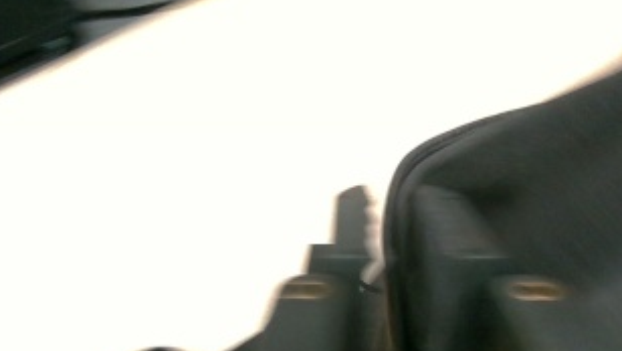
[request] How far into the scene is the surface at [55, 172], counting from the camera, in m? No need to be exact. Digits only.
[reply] 0.27
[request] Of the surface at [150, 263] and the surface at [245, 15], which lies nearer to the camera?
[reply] surface at [150, 263]
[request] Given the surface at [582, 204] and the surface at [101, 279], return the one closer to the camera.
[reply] surface at [582, 204]
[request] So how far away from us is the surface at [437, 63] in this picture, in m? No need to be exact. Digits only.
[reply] 0.23
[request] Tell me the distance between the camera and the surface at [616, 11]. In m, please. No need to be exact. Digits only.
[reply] 0.22
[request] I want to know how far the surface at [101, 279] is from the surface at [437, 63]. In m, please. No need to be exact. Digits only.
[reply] 0.20
